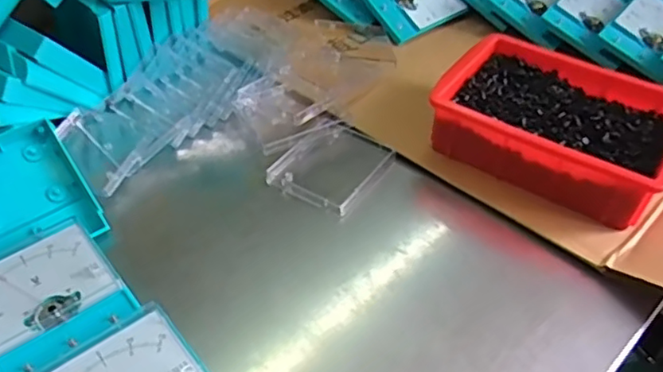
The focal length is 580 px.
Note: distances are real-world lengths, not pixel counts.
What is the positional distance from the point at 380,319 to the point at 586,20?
438 mm

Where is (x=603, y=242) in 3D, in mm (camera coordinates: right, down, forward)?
(219, 46, 480)

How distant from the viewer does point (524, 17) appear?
674mm

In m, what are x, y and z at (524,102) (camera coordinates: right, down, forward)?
(0.176, -0.076, 0.545)

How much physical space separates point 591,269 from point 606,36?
292mm

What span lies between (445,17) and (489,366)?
0.446 meters

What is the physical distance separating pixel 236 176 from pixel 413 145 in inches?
6.73

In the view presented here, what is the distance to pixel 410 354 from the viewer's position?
16.43 inches

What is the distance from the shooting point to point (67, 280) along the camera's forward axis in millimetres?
417

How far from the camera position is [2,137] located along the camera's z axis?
0.493 meters

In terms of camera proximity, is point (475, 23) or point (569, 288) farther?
point (475, 23)

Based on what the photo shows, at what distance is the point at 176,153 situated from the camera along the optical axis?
572mm

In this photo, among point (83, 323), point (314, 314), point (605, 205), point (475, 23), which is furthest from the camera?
point (475, 23)

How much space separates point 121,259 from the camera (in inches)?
18.84

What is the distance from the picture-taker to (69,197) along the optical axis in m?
0.500

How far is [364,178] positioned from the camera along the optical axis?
1.764ft

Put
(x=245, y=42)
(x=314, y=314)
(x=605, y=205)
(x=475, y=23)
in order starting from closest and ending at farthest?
1. (x=314, y=314)
2. (x=605, y=205)
3. (x=245, y=42)
4. (x=475, y=23)

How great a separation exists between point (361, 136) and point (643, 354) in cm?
79.3

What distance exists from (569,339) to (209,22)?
1.583 feet

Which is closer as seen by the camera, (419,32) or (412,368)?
(412,368)

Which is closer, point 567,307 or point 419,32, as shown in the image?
point 567,307

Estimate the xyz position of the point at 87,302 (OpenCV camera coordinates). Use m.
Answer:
(-0.174, 0.083, 0.406)

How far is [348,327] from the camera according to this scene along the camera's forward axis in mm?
429
